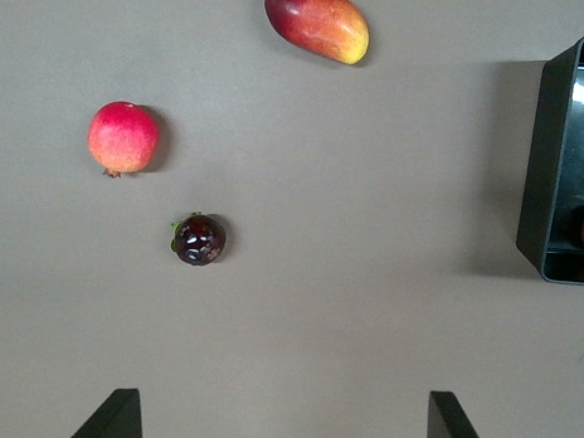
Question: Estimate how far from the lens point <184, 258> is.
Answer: 58 centimeters

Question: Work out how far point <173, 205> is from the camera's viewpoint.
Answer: 61 centimeters

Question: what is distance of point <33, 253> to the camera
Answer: 64 centimeters

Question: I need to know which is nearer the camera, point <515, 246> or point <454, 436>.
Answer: point <454, 436>

